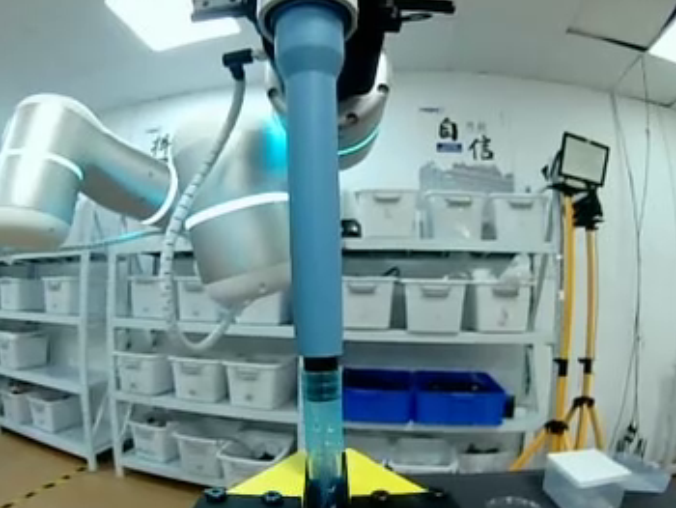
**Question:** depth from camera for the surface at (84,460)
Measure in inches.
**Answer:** 79.2 in

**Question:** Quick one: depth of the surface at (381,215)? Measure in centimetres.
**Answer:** 187.4 cm

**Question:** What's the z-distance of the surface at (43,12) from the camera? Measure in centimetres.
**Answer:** 158.5 cm

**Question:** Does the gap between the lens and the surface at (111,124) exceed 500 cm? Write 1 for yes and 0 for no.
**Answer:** 0

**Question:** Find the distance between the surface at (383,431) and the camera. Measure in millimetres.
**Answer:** 2047 mm

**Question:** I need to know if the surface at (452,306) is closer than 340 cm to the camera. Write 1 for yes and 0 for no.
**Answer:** 1

